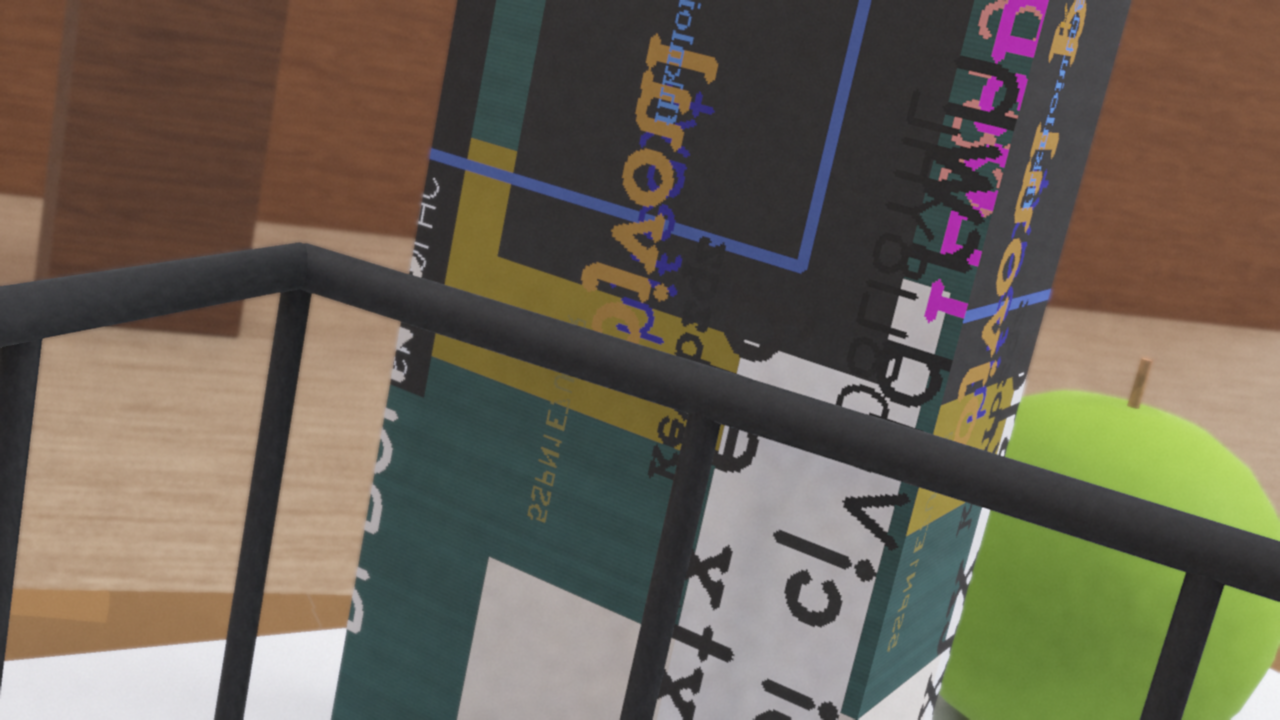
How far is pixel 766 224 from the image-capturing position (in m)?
0.210

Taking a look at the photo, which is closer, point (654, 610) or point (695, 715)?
point (654, 610)

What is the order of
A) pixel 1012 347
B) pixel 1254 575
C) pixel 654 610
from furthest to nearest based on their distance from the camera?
pixel 1012 347 → pixel 654 610 → pixel 1254 575

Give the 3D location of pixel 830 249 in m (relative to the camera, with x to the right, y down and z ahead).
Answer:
(0.025, -0.014, 0.206)

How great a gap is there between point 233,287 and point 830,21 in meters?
0.081

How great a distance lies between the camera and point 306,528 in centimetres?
202.7

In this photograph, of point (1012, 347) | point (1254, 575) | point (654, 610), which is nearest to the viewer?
point (1254, 575)

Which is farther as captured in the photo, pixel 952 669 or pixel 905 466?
pixel 952 669

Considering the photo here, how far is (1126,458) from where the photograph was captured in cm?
30.3

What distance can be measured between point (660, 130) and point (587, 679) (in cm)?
8.0

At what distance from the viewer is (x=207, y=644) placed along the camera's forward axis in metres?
0.300

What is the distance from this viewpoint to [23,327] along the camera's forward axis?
0.163 m

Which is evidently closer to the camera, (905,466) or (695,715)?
(905,466)

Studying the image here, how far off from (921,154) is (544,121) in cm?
5.6

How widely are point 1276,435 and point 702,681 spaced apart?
3.859 metres

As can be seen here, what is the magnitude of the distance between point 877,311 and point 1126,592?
0.383 ft

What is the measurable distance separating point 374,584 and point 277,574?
5.526 feet

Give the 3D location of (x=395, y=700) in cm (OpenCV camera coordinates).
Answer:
(-3.9, 5.4, 25.2)

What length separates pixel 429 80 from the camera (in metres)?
3.786

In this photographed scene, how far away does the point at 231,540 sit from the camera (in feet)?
6.376

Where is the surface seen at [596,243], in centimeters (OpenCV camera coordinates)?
(-0.6, -1.6, 22.3)

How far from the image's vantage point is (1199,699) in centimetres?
29.9

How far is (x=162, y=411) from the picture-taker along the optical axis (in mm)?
2335
